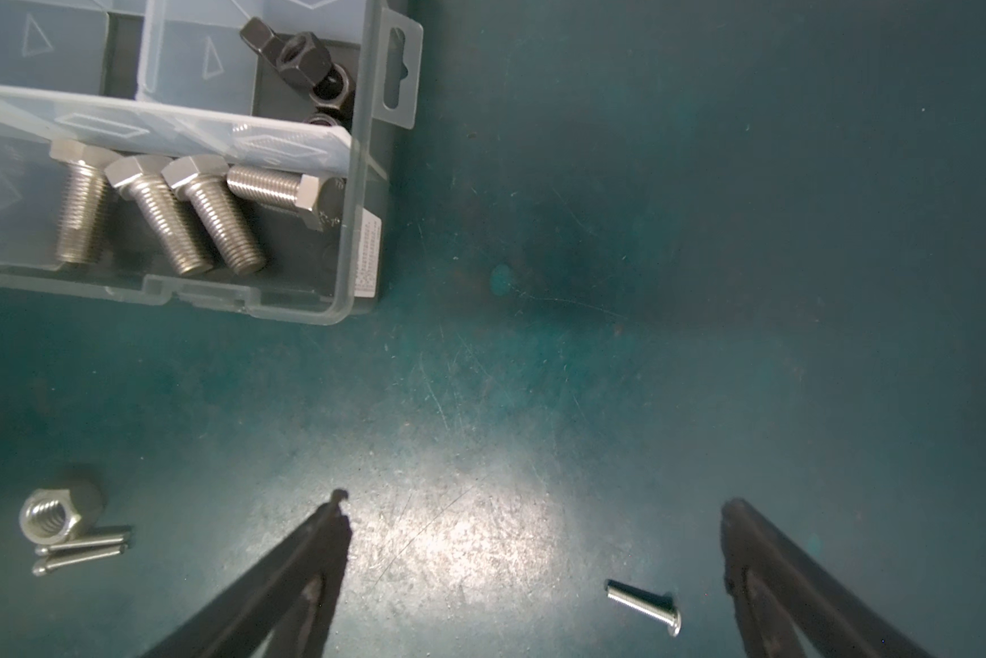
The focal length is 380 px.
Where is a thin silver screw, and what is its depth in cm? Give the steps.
Location: (643, 605)
Opposite edges: (608, 582), (680, 626)
Size in pixels = √((680 − 608)² + (626 − 582)²) = 84 px
Real size ≈ 4.3 cm
Depth = focal length × real size ÷ size in pixels = 380 × 4.3 ÷ 84 = 19.5 cm
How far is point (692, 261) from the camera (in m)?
0.21
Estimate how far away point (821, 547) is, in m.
0.21
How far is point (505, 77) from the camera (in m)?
0.20
